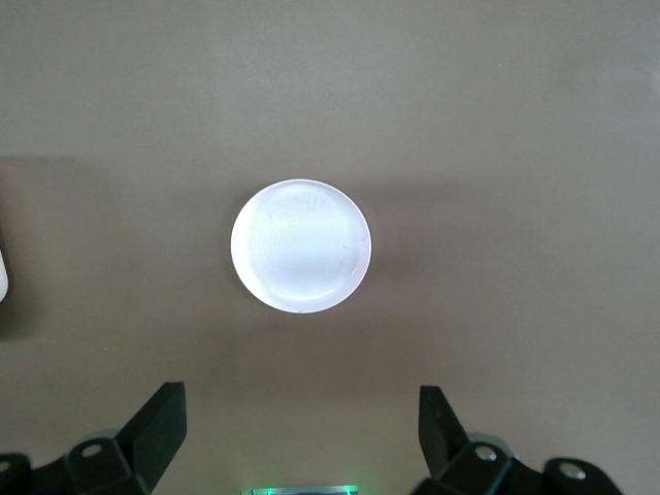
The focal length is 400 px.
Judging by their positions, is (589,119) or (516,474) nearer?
(516,474)

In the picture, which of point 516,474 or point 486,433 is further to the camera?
point 486,433

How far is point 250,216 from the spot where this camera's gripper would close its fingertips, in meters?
0.391

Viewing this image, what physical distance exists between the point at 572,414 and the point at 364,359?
357mm

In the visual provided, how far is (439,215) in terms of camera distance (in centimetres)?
54.0

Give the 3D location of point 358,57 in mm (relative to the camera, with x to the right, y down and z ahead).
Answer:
(31, -233, 481)

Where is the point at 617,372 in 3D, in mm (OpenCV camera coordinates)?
(446, 194, 620)

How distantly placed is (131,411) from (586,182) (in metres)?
0.744

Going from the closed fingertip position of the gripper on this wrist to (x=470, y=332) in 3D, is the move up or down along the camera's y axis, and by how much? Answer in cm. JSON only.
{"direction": "down", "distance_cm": 6.4}

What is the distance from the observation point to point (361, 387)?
0.614 m

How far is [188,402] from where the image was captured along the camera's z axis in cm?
61.3

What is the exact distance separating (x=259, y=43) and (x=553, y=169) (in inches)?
16.09

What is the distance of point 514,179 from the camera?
52.9cm

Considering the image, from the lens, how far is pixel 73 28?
46.3 centimetres

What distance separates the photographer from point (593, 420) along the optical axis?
2.113 feet

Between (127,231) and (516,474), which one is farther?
(127,231)

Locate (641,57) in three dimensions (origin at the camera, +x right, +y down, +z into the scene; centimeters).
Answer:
(38.2, -23.8, 49.0)

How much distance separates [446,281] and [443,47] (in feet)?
0.995

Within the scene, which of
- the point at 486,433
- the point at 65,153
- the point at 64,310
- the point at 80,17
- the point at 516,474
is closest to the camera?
the point at 516,474

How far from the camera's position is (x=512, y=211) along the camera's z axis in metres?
0.541

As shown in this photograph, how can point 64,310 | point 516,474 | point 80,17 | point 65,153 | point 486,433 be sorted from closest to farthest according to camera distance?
1. point 516,474
2. point 80,17
3. point 65,153
4. point 64,310
5. point 486,433

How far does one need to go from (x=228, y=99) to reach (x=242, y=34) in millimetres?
76

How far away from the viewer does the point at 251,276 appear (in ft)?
1.797

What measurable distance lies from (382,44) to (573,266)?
15.89 inches

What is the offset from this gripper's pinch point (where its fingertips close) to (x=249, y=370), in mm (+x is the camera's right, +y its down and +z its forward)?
(-115, 123, 436)

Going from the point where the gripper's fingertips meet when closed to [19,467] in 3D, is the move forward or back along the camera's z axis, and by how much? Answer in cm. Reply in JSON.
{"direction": "back", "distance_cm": 4.7}

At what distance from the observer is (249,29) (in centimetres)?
46.9
